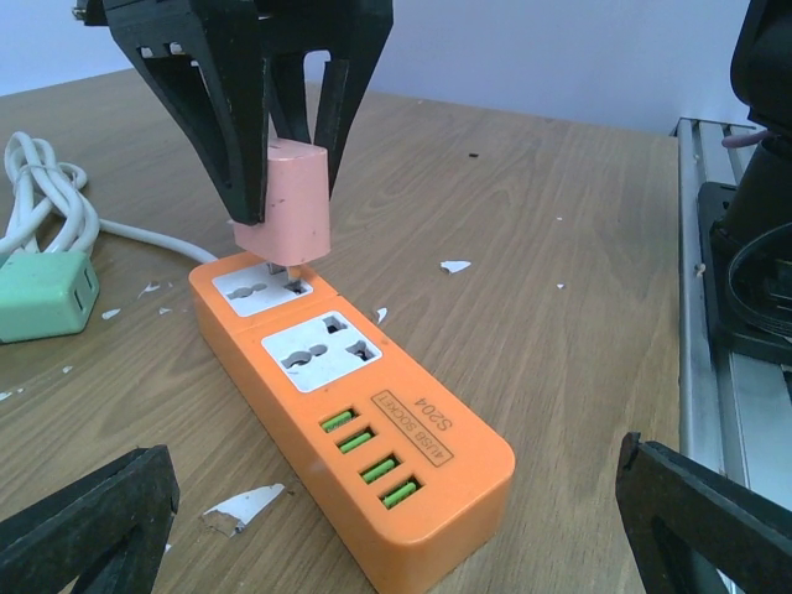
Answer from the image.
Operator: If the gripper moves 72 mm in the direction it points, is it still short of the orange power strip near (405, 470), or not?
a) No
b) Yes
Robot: a
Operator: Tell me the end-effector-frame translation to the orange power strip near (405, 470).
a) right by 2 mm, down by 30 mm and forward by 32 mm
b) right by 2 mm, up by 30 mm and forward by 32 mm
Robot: a
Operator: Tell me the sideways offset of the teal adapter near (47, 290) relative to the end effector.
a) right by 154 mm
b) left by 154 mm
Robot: b
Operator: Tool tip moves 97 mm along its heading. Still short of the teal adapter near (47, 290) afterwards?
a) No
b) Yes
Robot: b
